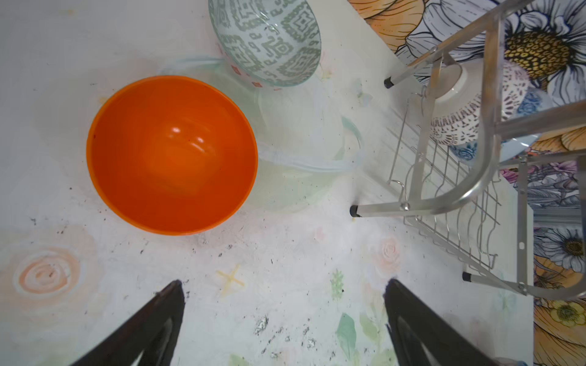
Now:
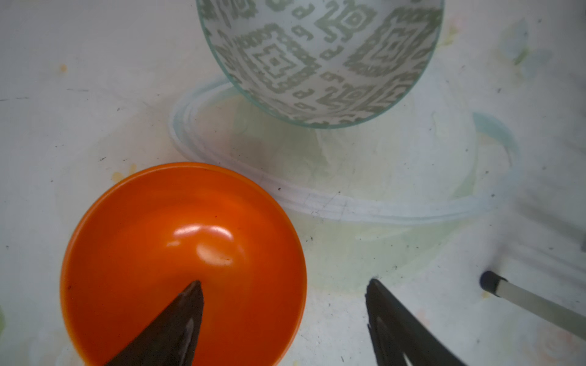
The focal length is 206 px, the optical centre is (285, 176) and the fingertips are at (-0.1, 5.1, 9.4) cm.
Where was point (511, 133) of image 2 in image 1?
[359, 130]
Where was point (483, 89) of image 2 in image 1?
[345, 105]
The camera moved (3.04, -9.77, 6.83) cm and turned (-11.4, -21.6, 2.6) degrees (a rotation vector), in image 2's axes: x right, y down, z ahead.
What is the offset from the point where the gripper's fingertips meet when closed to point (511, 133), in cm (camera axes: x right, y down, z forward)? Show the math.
Match in image 1: (359, 130)
Lens distortion: small
Corrected for the turn = (359, 130) rotated by (11.4, 21.6, -2.6) degrees = (474, 58)
Parallax in y = 58 - 133 = -75 px
Pixels from centre = 58 - 176 = -118 px
Depth = (focal length × move down - pixels from centre × move ahead) / parallax = (206 × (-9.77) - (-118) × 6.83) / (-75) = (-2012.62 - (-805.94)) / (-75) = -1206.68 / (-75) = 16.1 cm
Right of the camera ≈ 17.7 cm
Down from the camera ≈ -3.1 cm
From the fingertips = (right, down, depth) - fingertips = (17.7, -3.1, 16.1) - (-0.1, 5.1, 9.4) = (17.8, -8.2, 6.7) cm
Is that point where the fingertips would close? no
